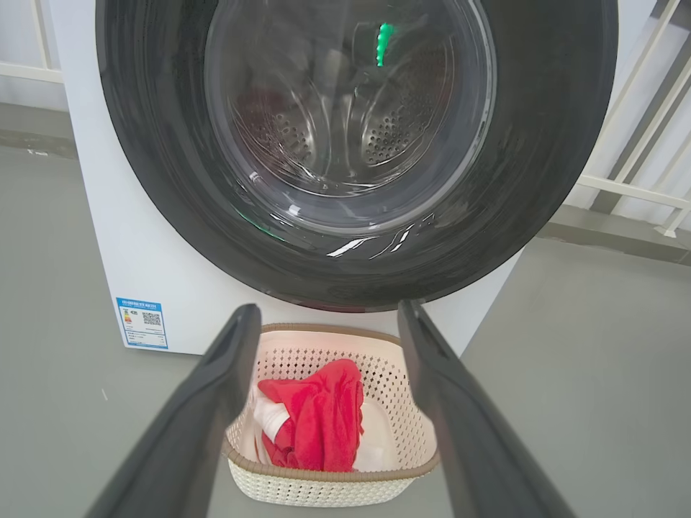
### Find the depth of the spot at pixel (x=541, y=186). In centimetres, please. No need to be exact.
Close to 37 centimetres.

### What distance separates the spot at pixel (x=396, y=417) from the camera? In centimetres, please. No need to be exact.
I'd say 58 centimetres.

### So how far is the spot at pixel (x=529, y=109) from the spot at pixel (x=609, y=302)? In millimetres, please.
About 1086 millimetres apart.

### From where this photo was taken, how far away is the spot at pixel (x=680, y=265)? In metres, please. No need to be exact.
1.55 metres.

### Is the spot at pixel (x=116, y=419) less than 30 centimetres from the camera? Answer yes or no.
No

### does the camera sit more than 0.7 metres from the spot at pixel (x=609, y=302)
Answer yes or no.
Yes

